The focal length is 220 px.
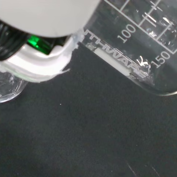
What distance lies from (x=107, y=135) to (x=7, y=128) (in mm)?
115

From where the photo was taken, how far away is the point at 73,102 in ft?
0.852

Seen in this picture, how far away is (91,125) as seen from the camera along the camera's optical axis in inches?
10.23

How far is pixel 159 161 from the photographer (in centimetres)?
29.2

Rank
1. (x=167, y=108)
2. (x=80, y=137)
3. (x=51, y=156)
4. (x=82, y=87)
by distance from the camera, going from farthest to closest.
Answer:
1. (x=167, y=108)
2. (x=82, y=87)
3. (x=80, y=137)
4. (x=51, y=156)

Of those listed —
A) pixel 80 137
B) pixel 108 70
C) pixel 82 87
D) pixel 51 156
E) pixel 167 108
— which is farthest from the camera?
pixel 167 108

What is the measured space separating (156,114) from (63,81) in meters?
0.149

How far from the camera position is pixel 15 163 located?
20.0 cm

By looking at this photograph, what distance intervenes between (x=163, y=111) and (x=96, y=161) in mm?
149

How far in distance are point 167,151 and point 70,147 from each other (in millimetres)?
148

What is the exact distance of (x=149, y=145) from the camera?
0.295m

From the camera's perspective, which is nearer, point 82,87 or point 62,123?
point 62,123

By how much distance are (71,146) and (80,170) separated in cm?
2.5

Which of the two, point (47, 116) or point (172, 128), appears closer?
point (47, 116)

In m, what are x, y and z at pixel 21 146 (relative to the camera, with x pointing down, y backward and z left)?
(0.054, -0.208, 0.062)

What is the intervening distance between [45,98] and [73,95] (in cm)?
3.5

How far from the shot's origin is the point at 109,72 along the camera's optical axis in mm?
312

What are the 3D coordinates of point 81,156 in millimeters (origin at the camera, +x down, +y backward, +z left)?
(71, -236, 8)

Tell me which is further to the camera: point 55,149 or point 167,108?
point 167,108

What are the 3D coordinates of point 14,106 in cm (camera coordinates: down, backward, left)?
(1.7, -22.0, 7.3)

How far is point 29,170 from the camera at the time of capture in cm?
20.3

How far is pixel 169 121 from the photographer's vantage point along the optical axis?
0.338 meters

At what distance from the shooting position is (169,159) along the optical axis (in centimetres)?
30.4
